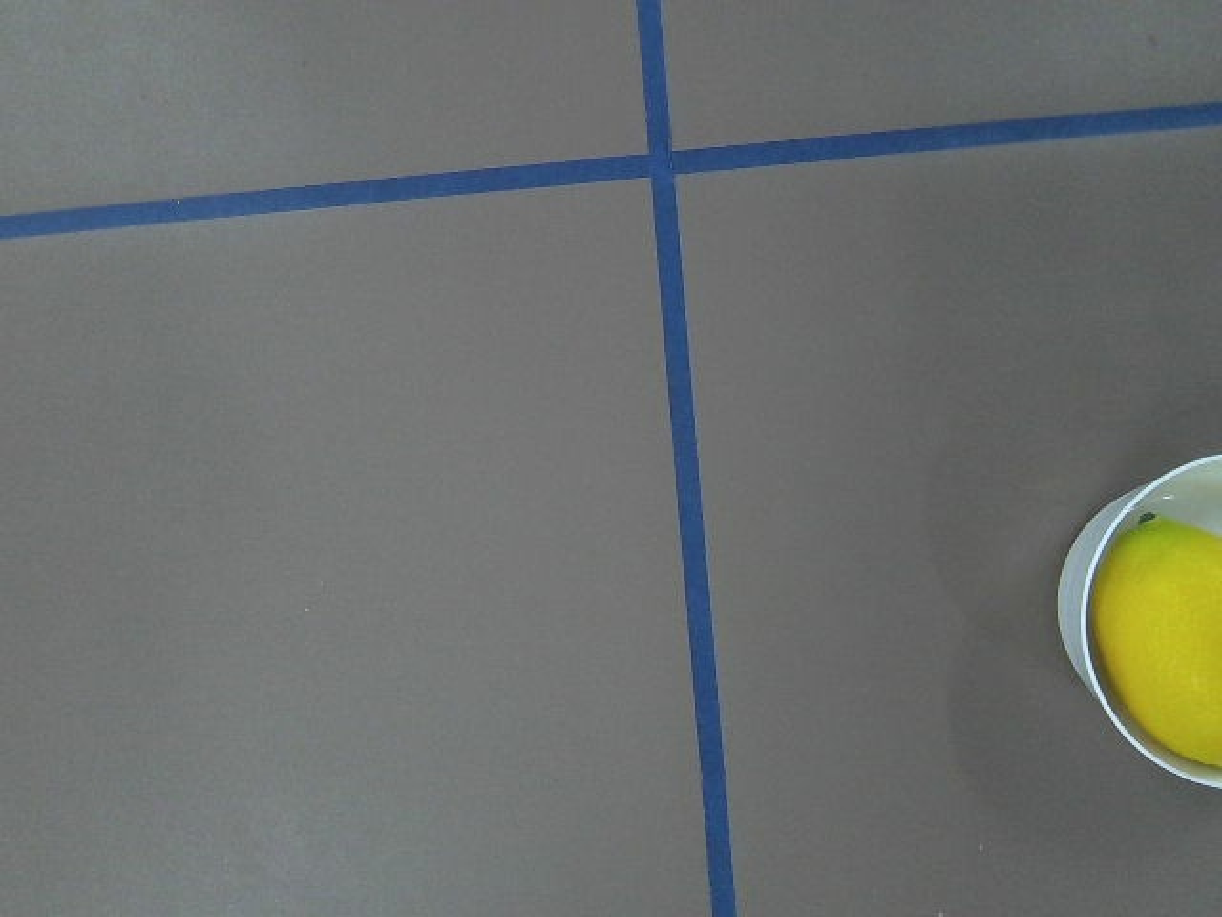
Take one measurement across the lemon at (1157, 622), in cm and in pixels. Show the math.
Physical size ≈ 8.6 cm
Edge pixels: (1157, 516), (1157, 740)
Size in pixels = 740 − 516 = 224 px
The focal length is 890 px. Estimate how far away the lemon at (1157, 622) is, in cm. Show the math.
Depth = focal length × physical size / size in pixels = 890 × 8.6 / 224 = 34.2 cm
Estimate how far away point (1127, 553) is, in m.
0.348
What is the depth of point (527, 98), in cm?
37.8
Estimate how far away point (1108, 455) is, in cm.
36.7
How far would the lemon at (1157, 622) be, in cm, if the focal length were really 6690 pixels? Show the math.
Depth = focal length × physical size / size in pixels = 6690 × 8.6 / 224 = 256.8 cm
